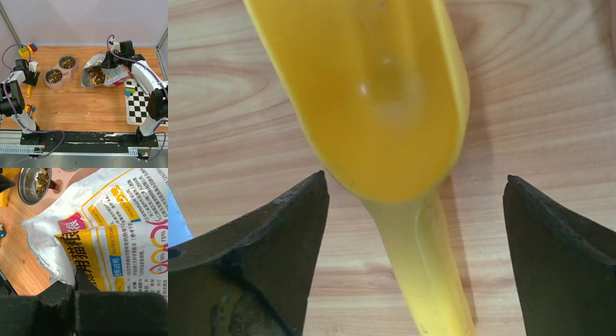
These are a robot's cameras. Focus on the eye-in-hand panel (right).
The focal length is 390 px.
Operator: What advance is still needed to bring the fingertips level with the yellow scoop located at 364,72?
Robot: 1.4 cm
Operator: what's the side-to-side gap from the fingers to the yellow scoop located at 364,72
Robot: left by 1.6 cm
